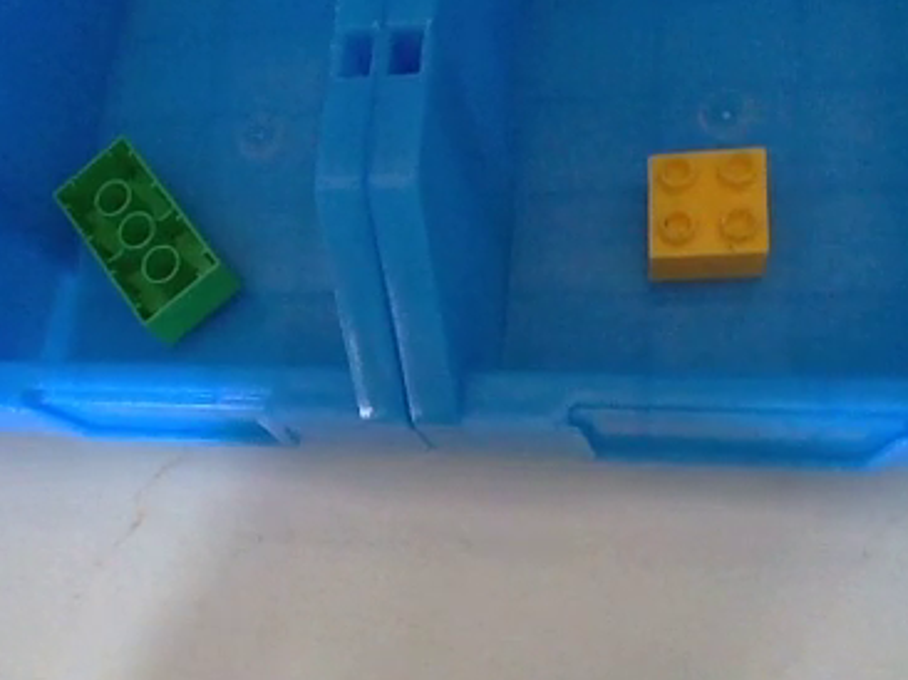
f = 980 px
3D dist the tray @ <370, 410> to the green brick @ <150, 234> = 116 millimetres.
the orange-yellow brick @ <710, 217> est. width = 32 millimetres.
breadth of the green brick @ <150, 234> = 32 millimetres.
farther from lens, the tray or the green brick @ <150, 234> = The green brick.
